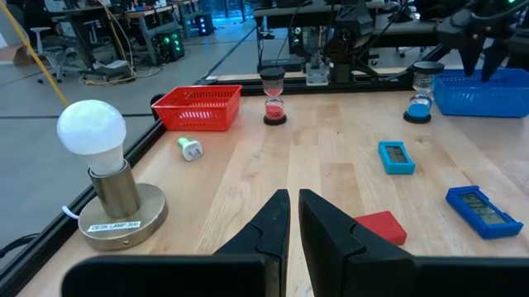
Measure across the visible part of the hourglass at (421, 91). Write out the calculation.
Actual span ≈ 10.2 cm
Opposite edges: (414, 122), (429, 62)
Span in pixels = √((429 − 414)² + (122 − 62)²) = 62 px
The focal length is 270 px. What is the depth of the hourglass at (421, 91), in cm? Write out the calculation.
Distance from the camera = focal length × actual span ÷ span in pixels = 270 × 10.2 ÷ 62 = 44.4 cm
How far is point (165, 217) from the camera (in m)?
0.332
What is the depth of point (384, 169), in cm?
37.5
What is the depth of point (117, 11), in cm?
354.9
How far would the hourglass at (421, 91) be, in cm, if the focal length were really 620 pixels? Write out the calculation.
Distance from the camera = focal length × actual span ÷ span in pixels = 620 × 10.2 ÷ 62 = 102.0 cm
